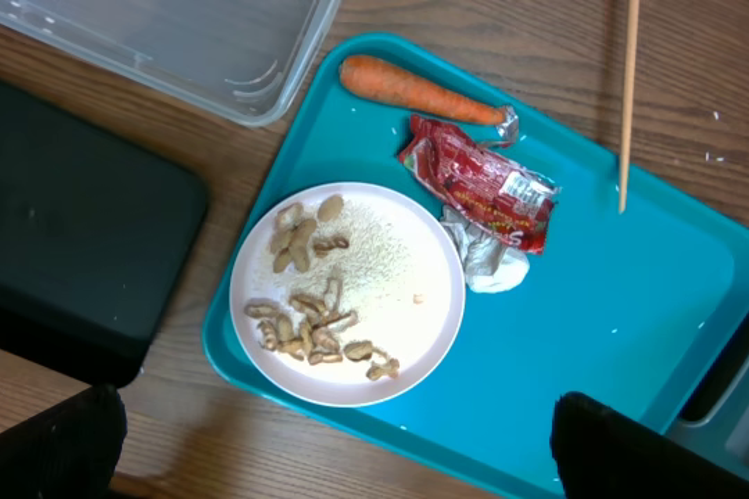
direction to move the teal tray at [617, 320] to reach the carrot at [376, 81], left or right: left
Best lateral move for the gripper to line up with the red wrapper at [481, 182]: right.
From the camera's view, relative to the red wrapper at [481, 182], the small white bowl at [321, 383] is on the left.
